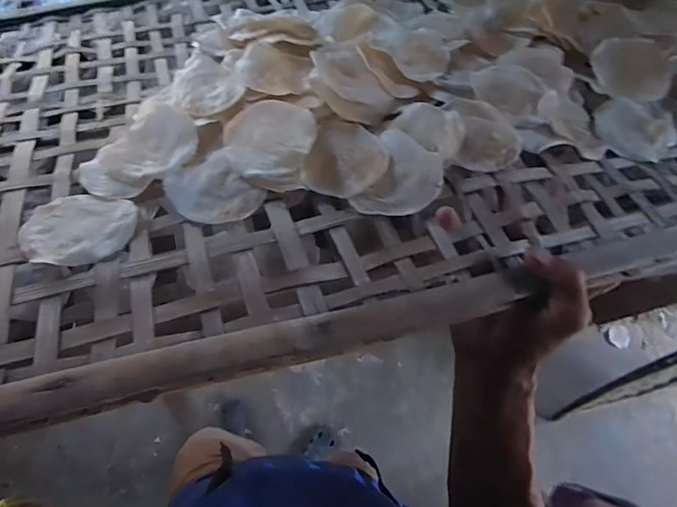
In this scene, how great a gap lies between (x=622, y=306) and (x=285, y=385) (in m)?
1.03

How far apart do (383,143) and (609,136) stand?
0.760 ft

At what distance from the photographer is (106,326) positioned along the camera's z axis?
26.7cm

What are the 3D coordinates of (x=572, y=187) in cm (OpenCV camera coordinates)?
(19.6, -5.6, 39.0)

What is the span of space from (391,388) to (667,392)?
84.2cm

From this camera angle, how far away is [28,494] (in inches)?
45.79

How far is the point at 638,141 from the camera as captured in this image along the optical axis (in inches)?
17.27

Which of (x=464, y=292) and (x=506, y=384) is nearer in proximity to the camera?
(x=464, y=292)

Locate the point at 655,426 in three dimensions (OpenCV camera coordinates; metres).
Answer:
(0.949, 0.520, 1.412)

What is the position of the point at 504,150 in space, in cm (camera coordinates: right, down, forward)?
(13.9, -8.7, 38.7)

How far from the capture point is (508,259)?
33.9 cm

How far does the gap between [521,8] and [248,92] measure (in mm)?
326

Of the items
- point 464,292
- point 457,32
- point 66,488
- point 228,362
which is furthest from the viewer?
point 66,488

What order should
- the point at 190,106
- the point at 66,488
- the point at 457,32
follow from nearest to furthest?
the point at 190,106
the point at 457,32
the point at 66,488

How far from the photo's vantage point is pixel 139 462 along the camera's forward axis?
4.061ft

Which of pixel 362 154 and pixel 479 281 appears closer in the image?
pixel 479 281

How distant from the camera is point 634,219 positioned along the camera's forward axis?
386mm

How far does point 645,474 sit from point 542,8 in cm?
142.3

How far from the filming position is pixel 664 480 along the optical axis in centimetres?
135.5

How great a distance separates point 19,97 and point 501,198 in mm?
481

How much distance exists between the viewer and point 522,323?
0.33 meters

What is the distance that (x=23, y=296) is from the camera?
271mm

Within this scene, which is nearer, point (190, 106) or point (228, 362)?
point (228, 362)
